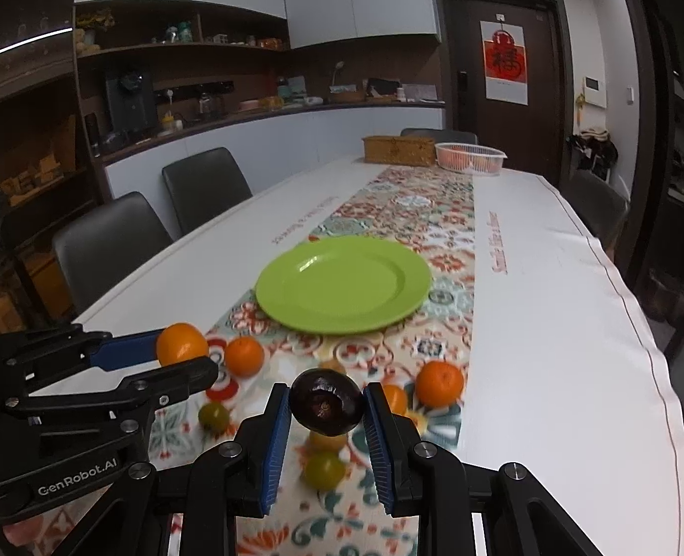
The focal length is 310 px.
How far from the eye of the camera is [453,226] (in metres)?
0.555

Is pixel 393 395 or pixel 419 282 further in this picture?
pixel 419 282

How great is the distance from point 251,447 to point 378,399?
0.160ft

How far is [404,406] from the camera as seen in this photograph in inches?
8.51

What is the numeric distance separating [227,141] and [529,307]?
1433 millimetres

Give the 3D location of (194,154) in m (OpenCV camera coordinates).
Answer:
(-0.624, -0.549, 1.144)

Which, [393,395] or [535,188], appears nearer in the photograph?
[393,395]

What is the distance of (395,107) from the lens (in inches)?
70.97

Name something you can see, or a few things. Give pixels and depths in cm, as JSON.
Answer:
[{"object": "plum", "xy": [327, 404], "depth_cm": 10.8}, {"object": "green fruit", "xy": [322, 469], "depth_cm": 17.7}]

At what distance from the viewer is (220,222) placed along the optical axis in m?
0.686

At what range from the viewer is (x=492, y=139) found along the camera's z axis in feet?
6.685

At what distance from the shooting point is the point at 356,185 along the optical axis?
83.4 cm

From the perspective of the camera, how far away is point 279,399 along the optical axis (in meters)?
0.105

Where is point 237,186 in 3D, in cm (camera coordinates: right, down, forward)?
(-45.2, -40.9, 126.2)

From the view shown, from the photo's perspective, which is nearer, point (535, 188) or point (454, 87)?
point (535, 188)

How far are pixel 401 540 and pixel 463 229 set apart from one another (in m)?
0.511

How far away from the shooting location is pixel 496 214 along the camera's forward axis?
0.609 metres

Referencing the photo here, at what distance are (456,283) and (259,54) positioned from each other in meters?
2.264
